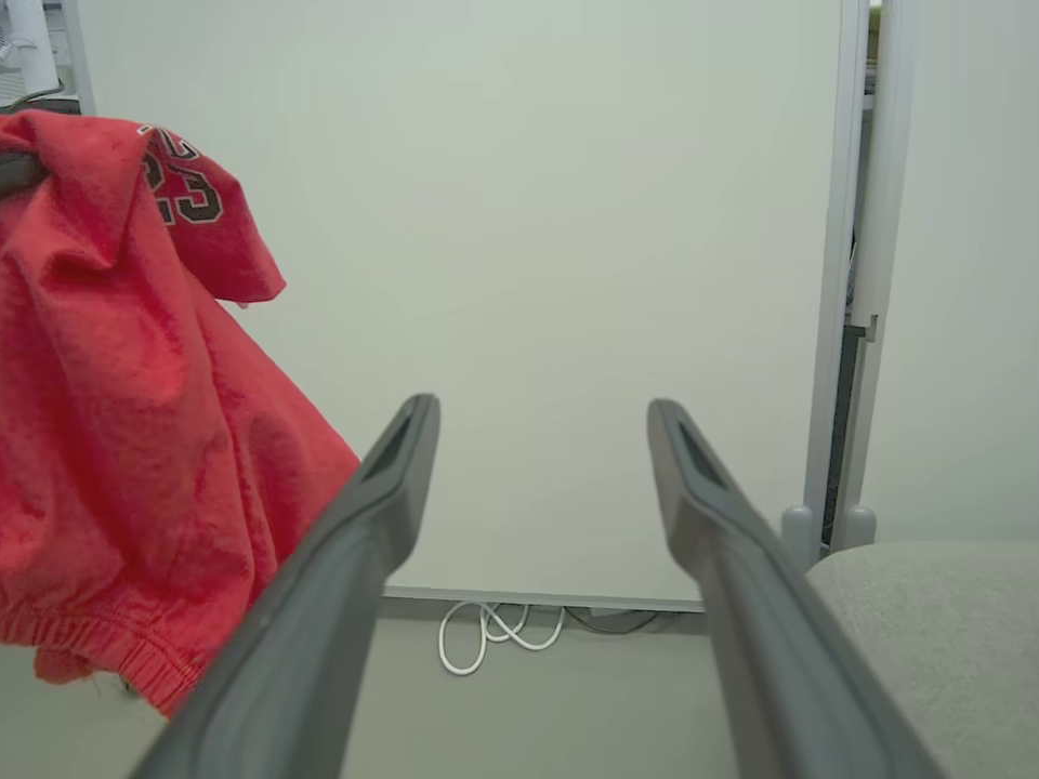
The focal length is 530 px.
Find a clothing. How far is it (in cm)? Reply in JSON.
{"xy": [106, 466], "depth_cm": 16.4}
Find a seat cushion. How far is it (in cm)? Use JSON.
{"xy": [948, 607], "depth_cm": 36.7}
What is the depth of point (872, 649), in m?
0.358
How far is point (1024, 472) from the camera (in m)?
0.670
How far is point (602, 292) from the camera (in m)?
0.683
